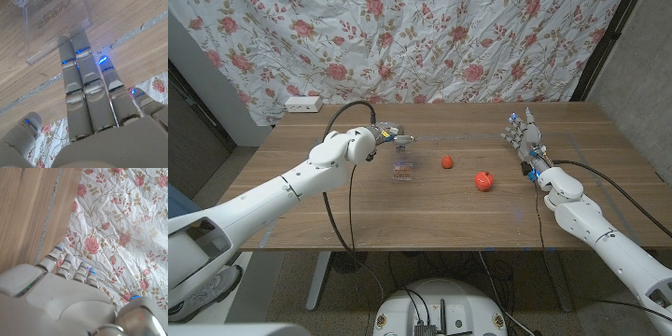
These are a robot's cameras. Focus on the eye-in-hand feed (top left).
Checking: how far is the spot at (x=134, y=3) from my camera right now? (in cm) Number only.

21.5

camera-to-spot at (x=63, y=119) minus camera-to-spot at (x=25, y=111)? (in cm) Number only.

17.0

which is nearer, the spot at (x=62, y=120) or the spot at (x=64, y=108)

spot at (x=64, y=108)

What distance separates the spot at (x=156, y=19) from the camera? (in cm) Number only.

25.3

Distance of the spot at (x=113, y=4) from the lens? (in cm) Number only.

21.0

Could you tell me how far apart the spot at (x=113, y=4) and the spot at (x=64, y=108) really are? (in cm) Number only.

38.4

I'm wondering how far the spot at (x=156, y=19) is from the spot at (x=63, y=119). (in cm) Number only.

49.6

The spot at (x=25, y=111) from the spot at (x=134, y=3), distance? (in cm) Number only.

39.1

